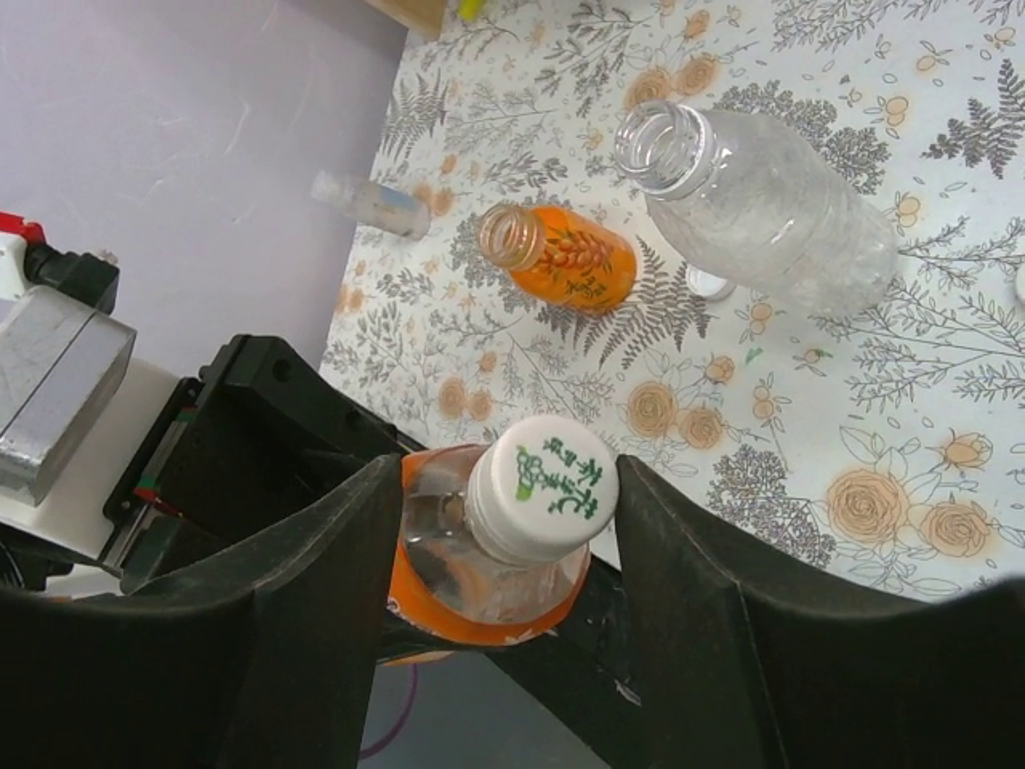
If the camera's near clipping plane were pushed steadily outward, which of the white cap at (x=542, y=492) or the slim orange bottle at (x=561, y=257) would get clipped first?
the white cap
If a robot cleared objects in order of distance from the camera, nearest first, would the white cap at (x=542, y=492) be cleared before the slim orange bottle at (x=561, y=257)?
yes
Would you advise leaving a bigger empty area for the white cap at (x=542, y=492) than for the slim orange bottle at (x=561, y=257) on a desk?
no
